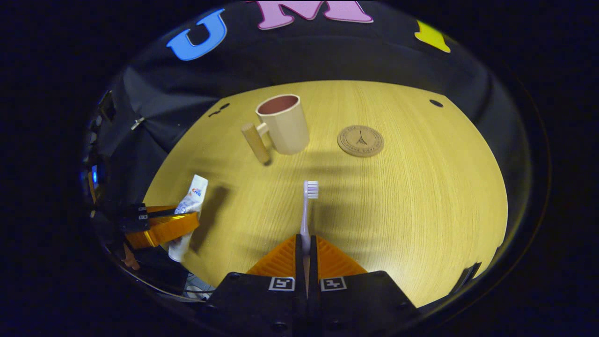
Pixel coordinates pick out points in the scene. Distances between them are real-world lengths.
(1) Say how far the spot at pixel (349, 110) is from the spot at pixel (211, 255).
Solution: Roughly 46.3 cm.
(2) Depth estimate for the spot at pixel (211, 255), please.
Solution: Roughly 18.9 cm.
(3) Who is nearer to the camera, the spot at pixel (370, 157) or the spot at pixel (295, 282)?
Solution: The spot at pixel (295, 282).
